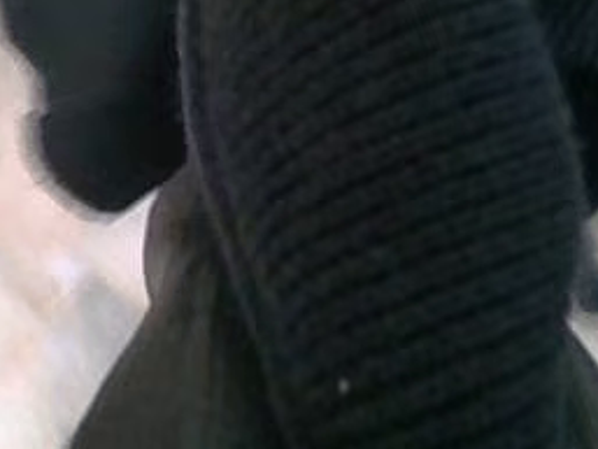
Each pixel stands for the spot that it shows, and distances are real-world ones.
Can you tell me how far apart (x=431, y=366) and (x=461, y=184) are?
0.01 metres

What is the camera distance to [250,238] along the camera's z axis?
0.199ft

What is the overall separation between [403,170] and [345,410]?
0.048ft

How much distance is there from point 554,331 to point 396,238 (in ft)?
0.04

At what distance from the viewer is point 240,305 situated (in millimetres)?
65

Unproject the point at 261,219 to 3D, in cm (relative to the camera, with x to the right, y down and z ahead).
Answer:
(-0.2, 0.0, 6.0)

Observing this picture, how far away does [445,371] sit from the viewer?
0.182ft

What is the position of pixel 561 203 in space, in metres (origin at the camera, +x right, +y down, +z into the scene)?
(0.016, -0.001, 0.059)

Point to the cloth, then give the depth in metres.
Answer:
[396,259], 0.056 metres

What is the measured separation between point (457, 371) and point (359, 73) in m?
0.02

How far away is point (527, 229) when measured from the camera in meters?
0.06

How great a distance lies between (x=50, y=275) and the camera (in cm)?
75.5

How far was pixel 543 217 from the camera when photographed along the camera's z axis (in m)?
0.06

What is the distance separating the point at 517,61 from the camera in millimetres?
57

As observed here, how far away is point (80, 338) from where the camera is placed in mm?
733
